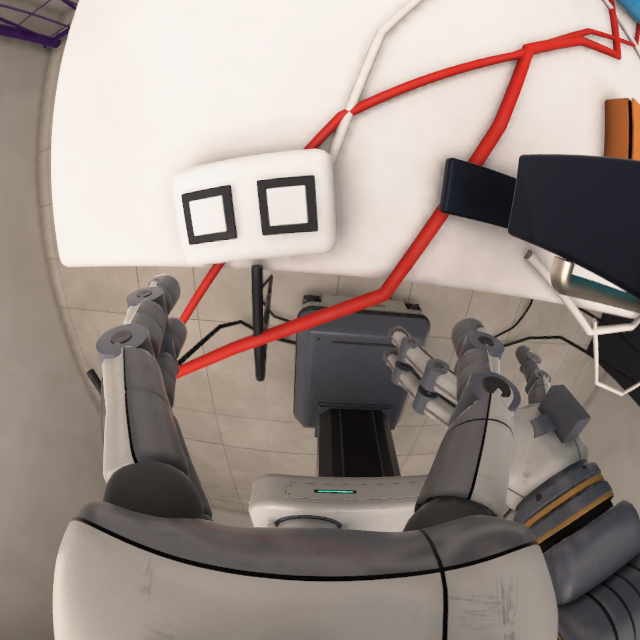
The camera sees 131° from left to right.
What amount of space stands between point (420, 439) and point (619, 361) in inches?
54.45

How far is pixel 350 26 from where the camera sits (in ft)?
0.52

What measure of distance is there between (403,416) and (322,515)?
3.580 ft

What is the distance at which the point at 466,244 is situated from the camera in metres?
0.26

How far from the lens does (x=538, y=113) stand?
0.18 meters

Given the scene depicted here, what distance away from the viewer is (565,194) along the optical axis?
0.09 metres

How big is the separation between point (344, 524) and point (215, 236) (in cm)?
59.3

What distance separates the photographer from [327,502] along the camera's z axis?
1.541 ft

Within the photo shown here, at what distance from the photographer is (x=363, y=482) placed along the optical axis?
0.52 m

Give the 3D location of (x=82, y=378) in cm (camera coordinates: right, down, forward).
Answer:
(-158.0, 38.9, 136.8)

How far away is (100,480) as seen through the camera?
1395 millimetres

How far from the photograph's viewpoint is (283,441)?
154.6 centimetres

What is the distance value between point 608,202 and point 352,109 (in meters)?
0.21

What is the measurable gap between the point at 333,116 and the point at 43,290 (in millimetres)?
1737

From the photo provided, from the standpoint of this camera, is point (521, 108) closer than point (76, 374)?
Yes

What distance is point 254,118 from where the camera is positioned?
0.21m

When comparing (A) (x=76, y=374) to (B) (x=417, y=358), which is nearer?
(B) (x=417, y=358)

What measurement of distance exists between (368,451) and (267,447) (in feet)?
3.08

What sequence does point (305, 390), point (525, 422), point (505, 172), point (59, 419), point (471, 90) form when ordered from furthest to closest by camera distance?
point (59, 419)
point (305, 390)
point (505, 172)
point (471, 90)
point (525, 422)

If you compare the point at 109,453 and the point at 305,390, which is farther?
the point at 305,390

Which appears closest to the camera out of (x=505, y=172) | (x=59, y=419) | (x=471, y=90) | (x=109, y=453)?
(x=109, y=453)

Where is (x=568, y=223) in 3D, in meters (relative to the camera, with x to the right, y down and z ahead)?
(0.120, -0.046, 0.092)

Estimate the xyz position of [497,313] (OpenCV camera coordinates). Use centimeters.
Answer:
(84.1, -3.1, 114.6)
